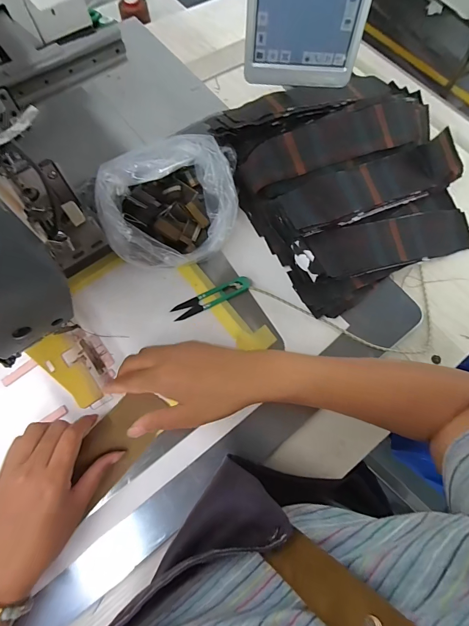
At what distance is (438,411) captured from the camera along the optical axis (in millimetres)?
291

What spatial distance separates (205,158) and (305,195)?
0.131 m

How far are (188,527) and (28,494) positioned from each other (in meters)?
0.140

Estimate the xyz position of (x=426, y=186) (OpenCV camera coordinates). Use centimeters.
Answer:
(26.3, -17.3, 44.5)

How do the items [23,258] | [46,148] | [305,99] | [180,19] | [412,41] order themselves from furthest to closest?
1. [412,41]
2. [180,19]
3. [46,148]
4. [305,99]
5. [23,258]

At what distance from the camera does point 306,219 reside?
396 millimetres

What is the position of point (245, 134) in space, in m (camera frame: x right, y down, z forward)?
(0.015, -0.249, 0.451)

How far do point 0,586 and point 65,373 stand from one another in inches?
7.07

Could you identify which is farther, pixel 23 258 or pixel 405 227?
pixel 405 227

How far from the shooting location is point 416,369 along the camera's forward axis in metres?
0.305

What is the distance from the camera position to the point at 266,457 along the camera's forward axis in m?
0.360

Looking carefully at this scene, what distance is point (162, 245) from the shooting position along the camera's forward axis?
0.379 meters

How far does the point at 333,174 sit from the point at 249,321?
0.725 feet

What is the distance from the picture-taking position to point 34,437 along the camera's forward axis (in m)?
0.308

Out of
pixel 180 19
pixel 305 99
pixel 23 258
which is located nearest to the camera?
pixel 23 258

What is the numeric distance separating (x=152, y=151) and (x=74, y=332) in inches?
9.31

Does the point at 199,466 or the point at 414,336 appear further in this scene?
the point at 414,336

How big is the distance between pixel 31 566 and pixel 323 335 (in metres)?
0.361

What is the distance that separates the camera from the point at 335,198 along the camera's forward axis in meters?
0.411

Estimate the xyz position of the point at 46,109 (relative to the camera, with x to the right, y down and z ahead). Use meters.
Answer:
(-0.304, -0.328, 0.524)

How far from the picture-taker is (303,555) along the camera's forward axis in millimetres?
217

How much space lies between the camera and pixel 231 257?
0.437m

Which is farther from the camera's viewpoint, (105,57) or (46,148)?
(46,148)
